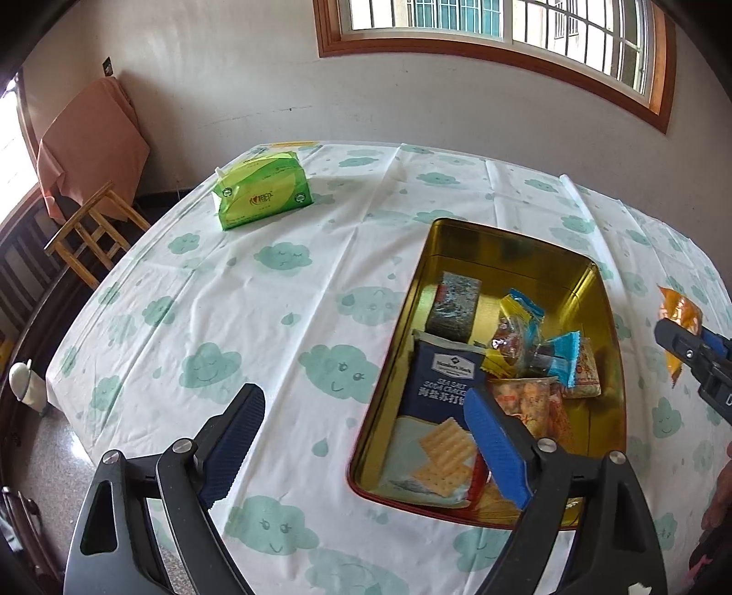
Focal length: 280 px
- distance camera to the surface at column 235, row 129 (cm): 119.4
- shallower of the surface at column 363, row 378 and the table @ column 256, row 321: surface at column 363, row 378
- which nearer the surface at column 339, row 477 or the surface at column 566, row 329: surface at column 339, row 477
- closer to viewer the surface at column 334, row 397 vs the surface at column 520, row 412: surface at column 520, row 412
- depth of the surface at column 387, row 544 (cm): 13.4
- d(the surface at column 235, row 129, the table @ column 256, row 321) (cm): 150.5
